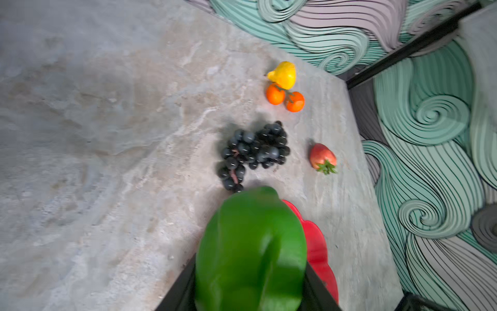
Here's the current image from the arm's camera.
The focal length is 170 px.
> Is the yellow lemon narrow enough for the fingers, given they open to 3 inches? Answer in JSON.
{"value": true}
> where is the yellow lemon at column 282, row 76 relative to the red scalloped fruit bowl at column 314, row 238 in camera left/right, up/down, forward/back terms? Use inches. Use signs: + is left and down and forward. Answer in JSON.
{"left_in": 1.7, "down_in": -11.9, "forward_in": 2.9}
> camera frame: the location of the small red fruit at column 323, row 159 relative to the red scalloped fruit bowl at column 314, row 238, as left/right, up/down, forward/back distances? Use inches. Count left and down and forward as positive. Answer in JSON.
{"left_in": -2.1, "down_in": -5.1, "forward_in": 3.3}
